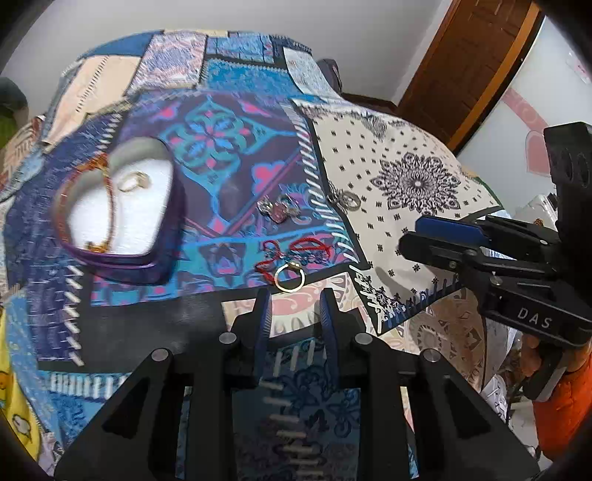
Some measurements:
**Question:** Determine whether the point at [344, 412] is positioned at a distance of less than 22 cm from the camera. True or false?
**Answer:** true

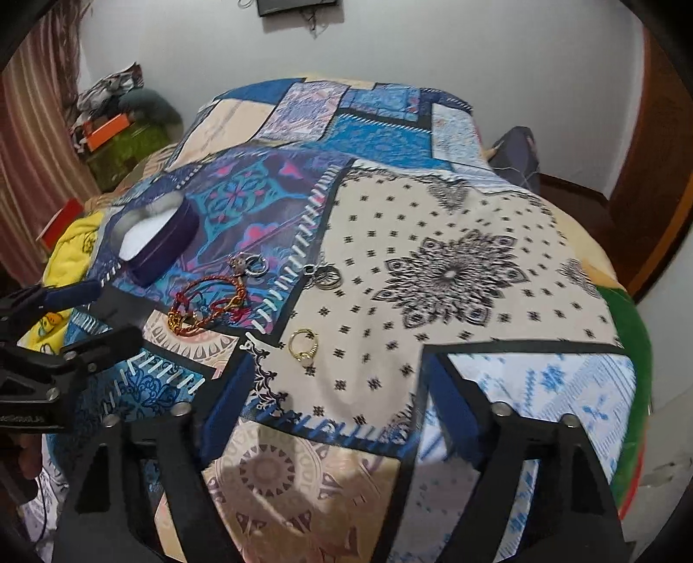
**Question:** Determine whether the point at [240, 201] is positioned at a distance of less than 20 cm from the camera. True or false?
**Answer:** false

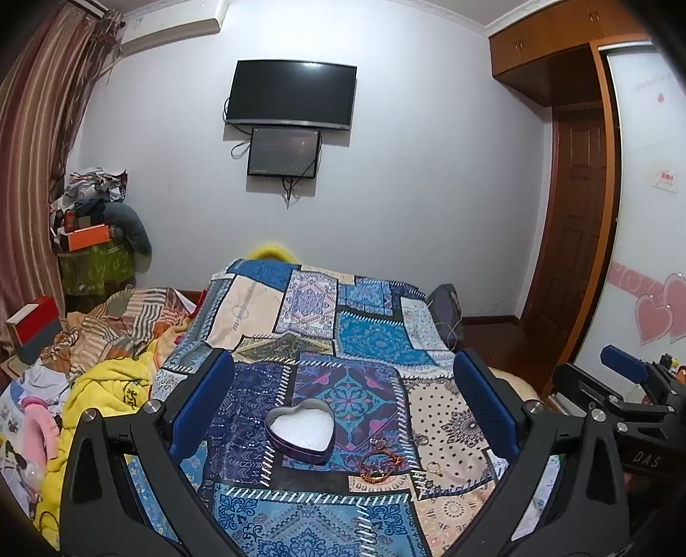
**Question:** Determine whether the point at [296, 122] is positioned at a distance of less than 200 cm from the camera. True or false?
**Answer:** true

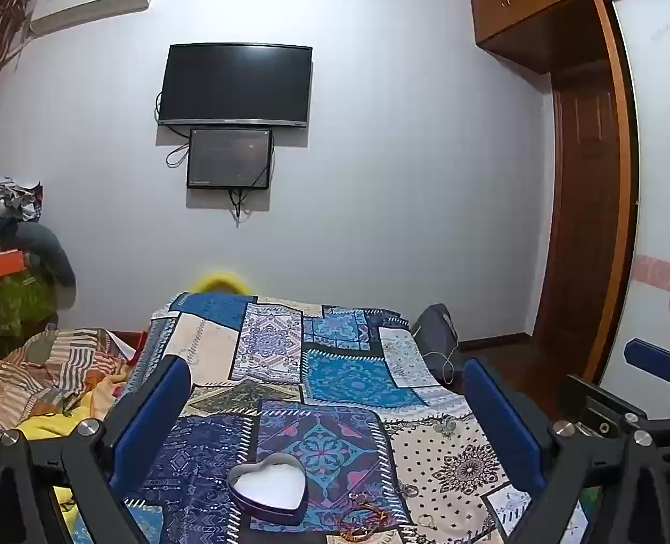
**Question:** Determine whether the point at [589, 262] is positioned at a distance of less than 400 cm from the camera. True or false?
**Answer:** true

